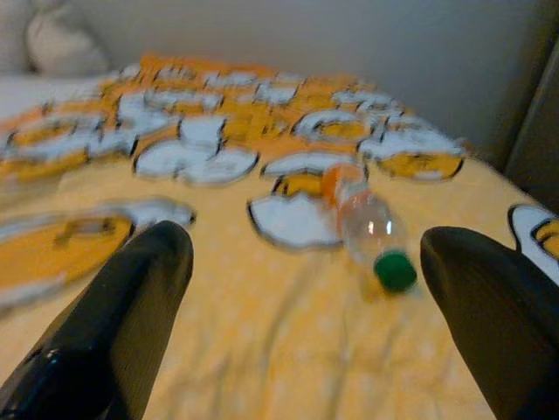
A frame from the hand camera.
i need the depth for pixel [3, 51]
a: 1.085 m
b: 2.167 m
a: 1.085 m
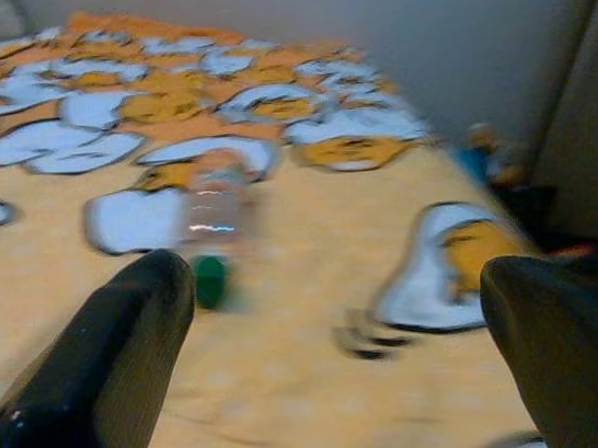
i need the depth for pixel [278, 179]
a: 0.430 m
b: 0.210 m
a: 0.430 m
